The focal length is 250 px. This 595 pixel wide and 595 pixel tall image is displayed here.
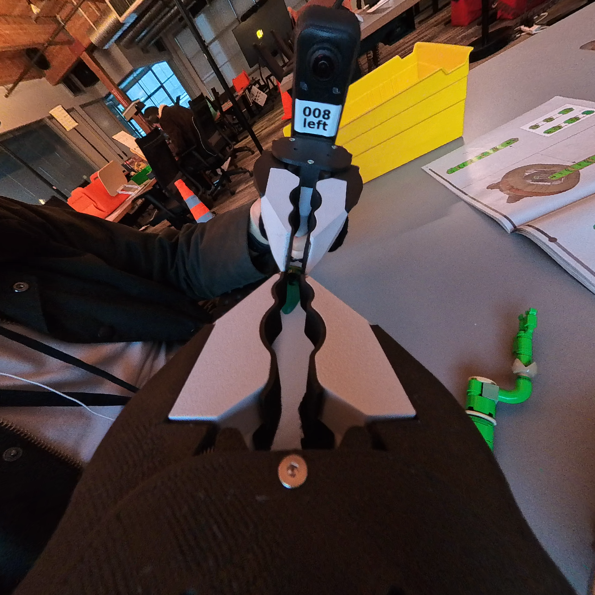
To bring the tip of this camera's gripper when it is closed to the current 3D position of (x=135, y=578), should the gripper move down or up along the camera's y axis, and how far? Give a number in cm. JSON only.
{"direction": "down", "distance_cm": 5.6}

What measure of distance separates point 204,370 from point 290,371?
0.639 ft

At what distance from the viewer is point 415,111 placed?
1.147 ft

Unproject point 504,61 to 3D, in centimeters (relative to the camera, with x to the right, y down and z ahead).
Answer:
(38.6, -43.9, 46.5)

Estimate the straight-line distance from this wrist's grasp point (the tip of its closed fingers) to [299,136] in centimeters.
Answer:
16.2

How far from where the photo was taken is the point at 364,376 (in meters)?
0.075

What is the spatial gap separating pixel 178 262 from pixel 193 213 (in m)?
1.278

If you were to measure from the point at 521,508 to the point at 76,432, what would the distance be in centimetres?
38.4

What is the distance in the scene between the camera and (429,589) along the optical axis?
3.7 cm

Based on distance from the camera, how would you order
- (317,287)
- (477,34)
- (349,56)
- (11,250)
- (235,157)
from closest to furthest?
(317,287) → (349,56) → (11,250) → (477,34) → (235,157)

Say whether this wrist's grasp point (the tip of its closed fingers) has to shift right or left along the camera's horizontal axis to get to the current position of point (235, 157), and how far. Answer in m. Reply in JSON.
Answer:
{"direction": "left", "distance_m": 1.153}

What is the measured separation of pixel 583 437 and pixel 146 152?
268.3cm

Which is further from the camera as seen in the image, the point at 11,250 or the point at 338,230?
the point at 11,250

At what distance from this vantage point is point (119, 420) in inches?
2.50

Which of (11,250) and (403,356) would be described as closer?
(403,356)

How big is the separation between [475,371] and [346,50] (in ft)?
0.801

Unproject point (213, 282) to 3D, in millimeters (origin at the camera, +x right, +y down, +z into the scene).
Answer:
(-132, -24, 394)

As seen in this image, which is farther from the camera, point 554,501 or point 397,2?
point 397,2

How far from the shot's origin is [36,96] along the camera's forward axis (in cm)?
459.7

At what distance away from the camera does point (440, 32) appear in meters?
3.340

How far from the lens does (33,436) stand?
0.244 m

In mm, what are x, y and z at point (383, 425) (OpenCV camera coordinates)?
(22, 32, 62)

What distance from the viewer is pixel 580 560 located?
117 mm

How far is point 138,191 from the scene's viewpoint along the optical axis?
254.1cm

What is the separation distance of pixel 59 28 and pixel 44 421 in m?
7.319

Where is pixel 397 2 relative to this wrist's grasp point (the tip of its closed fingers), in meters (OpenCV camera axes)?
(0.476, -1.390, 1.032)

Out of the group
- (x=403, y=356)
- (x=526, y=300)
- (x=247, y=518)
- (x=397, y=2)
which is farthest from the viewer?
(x=397, y=2)
